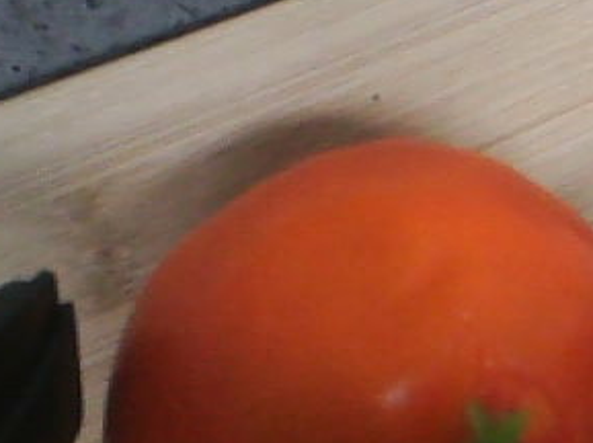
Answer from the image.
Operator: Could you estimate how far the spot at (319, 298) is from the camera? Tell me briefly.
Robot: Relative to the camera, the spot at (319, 298) sits at a depth of 10.5 cm.
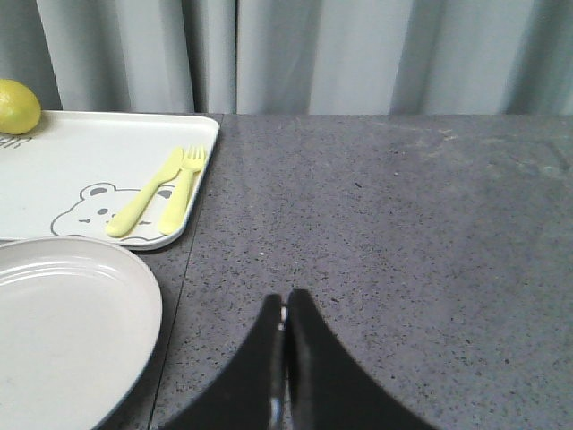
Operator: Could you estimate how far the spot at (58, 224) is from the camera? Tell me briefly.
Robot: Relative to the camera, the spot at (58, 224) sits at a depth of 41.8 cm.
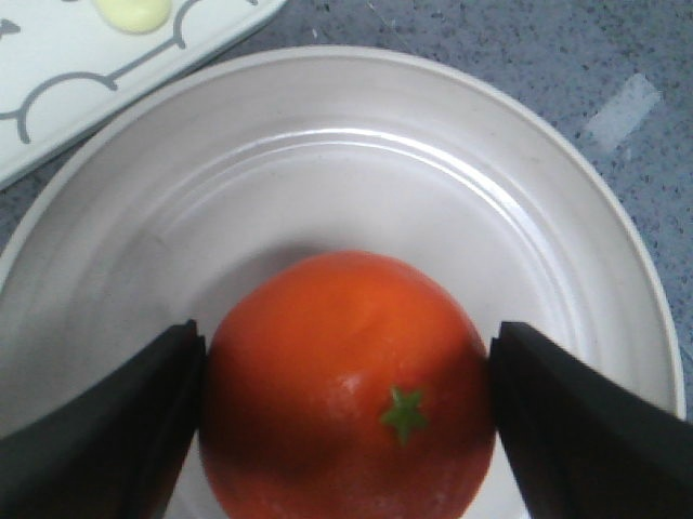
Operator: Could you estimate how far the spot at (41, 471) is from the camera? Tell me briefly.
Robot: Relative to the camera, the spot at (41, 471) sits at a depth of 6.3 cm.
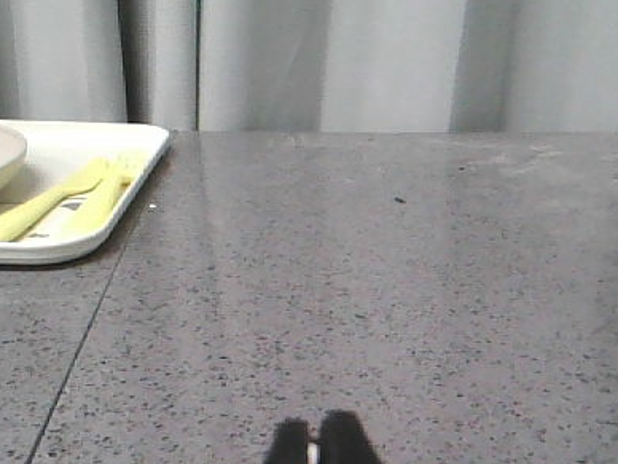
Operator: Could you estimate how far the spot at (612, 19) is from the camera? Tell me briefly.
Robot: Relative to the camera, the spot at (612, 19) sits at a depth of 69.4 cm.
